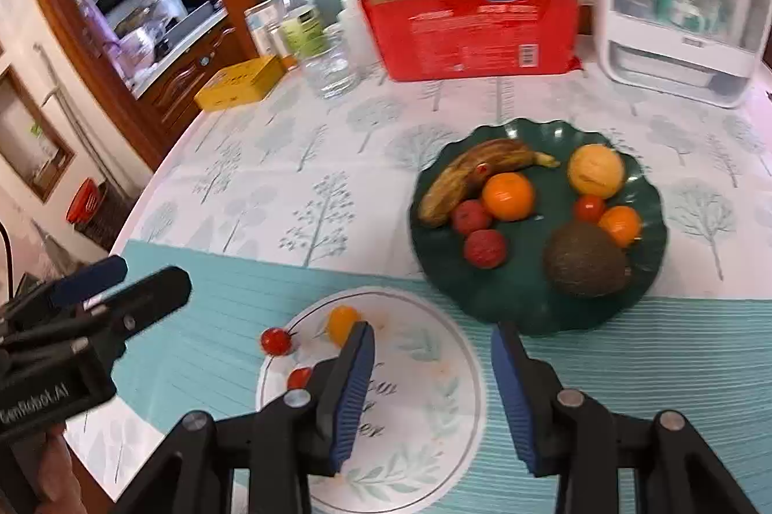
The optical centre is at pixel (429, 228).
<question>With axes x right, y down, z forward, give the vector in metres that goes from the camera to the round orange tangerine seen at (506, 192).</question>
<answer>[0.064, -0.040, 0.301]</answer>
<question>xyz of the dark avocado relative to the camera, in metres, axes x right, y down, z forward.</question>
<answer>[0.108, 0.017, 0.237]</answer>
